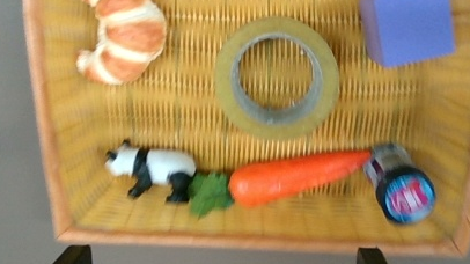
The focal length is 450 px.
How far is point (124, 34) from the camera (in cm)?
39.2
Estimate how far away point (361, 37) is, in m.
0.44
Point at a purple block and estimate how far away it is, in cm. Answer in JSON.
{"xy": [406, 21], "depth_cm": 37.1}
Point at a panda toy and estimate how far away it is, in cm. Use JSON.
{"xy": [173, 168], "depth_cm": 43.9}
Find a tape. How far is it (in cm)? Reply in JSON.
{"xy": [293, 122], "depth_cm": 41.0}
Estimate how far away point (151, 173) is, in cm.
44.2
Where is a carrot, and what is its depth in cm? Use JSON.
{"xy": [257, 183], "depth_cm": 44.2}
